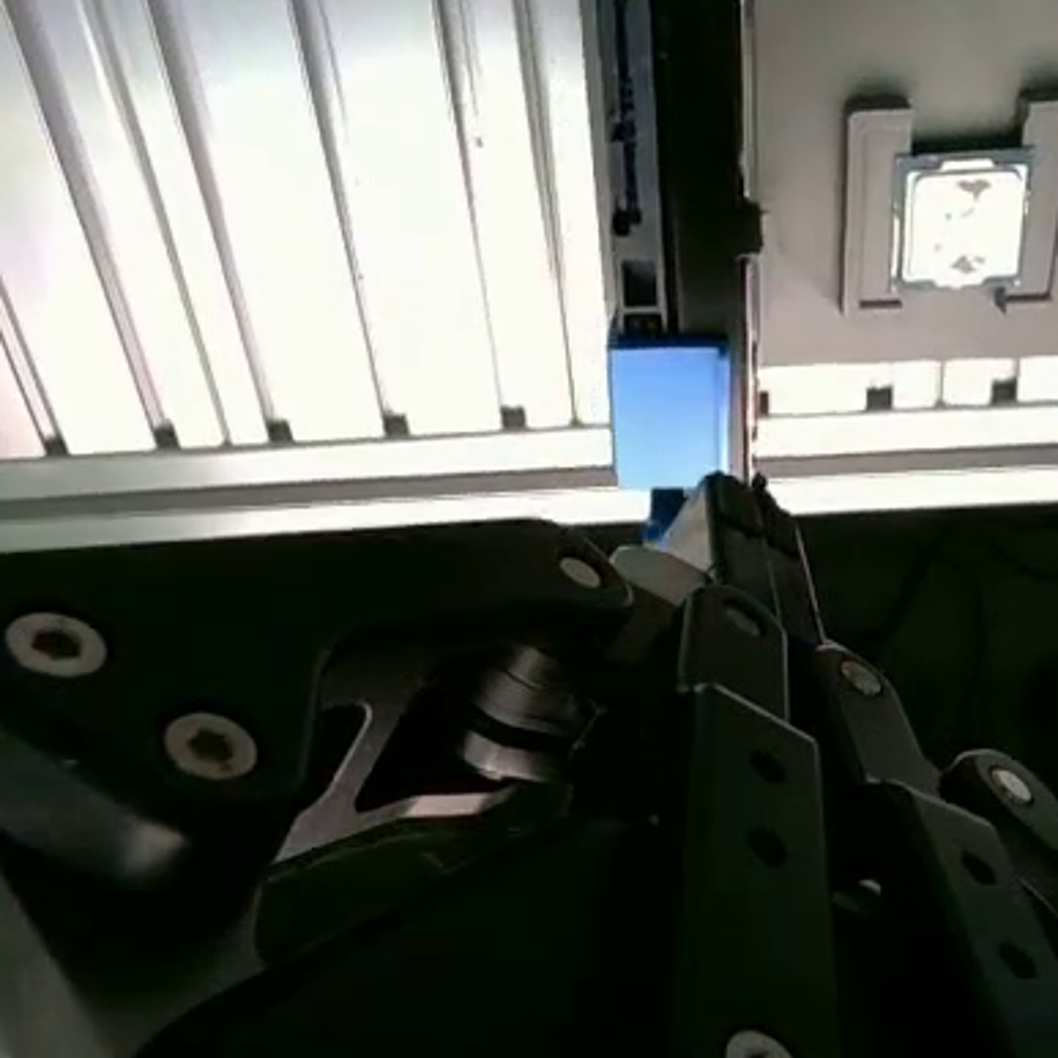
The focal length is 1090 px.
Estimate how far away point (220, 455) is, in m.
0.37
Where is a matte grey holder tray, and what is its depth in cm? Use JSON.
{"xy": [802, 168], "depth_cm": 30.4}
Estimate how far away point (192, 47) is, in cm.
29.9
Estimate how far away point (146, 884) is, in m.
0.07
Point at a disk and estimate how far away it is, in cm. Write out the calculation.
Location: (679, 408)
Edges: (671, 340), (671, 487)
Size in the image = 487 − 340 = 147 px
Actual size ≈ 2.6 cm
Depth = focal length × actual size / size in the image = 1090 × 2.6 / 147 = 19.3 cm
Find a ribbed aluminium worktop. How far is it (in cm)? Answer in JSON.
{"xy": [200, 217], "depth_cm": 32.4}
